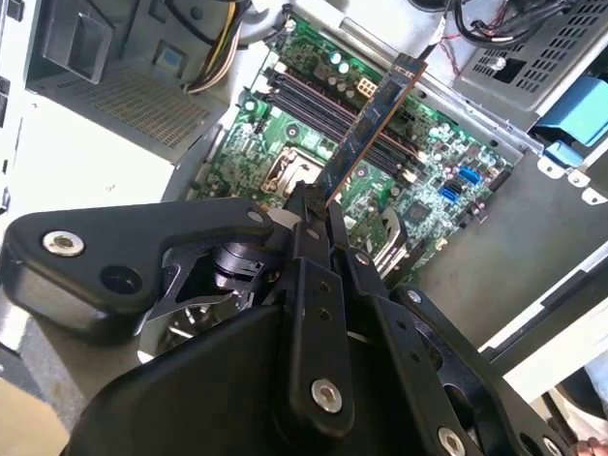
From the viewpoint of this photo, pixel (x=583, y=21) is twenty-one centimetres away.
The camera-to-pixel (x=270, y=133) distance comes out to thirty-five centimetres.
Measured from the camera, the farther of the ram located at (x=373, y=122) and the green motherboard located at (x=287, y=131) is the green motherboard.
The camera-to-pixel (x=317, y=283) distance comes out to nine centimetres.
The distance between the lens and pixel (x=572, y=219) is twenty-seven centimetres.
